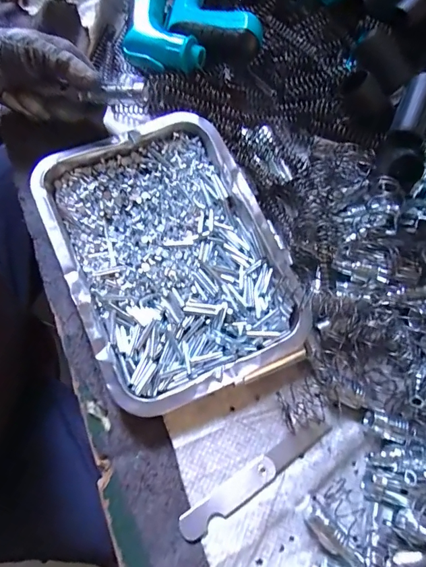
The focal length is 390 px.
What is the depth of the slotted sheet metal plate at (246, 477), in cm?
32.2
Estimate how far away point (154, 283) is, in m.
0.333
